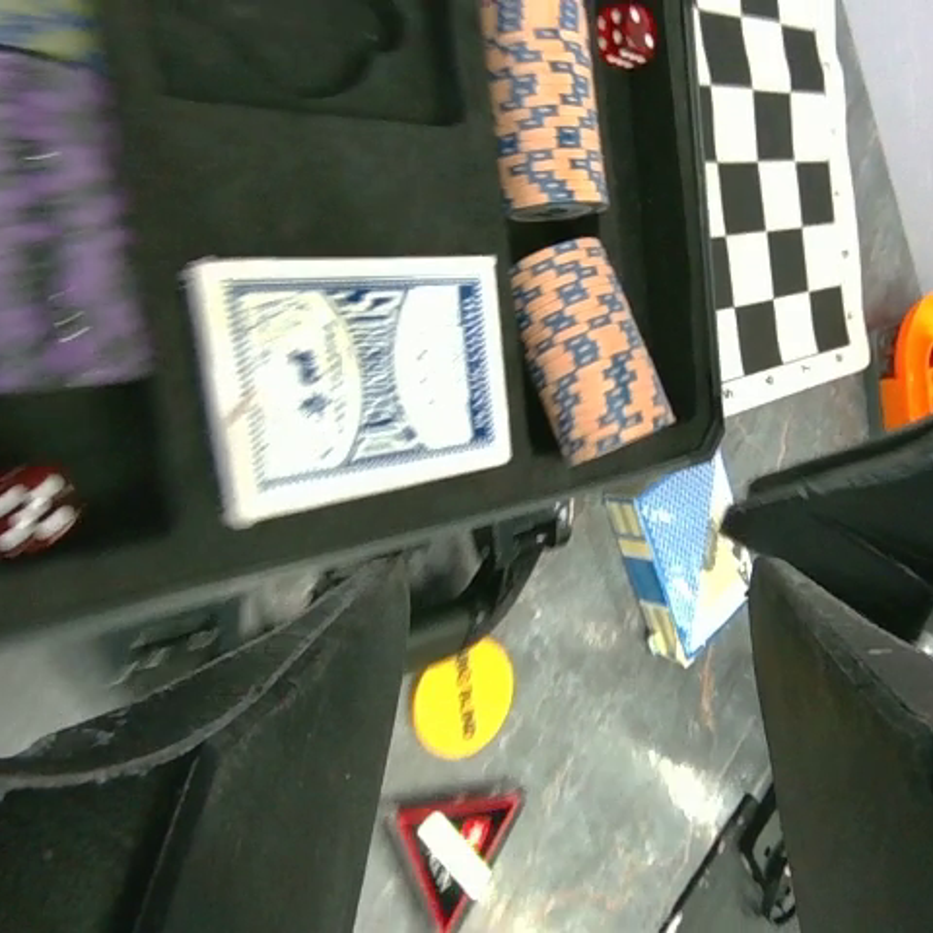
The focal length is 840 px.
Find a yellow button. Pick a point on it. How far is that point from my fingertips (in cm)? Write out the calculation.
Where the fingertips would meet: at (577, 574), depth ≈ 14.9 cm
Yellow button: at (463, 689), depth ≈ 33.4 cm
Forward = object depth − fingertip depth = 33.4 − 14.9 = 18.5 cm
Right of the fingertips ≈ -4.8 cm
Down from the fingertips ≈ 6.9 cm
Distance = √(forward² + right² + down²) = √(18.5² + (-4.8)² + 6.9²) = 20.3 cm
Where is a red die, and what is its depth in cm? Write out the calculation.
Position in the image: (22, 500)
Edge pixels: (13, 469), (40, 548)
Span in the image = √((40 − 13)² + (548 − 469)²) = 83 px
Physical span ≈ 1.9 cm
Depth = focal length × physical span / span in the image = 840 × 1.9 / 83 = 19.2 cm
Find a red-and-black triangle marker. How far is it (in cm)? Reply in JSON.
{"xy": [481, 815], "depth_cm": 34.2}
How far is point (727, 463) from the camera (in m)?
0.453
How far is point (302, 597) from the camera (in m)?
0.262
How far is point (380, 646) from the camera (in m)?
0.125
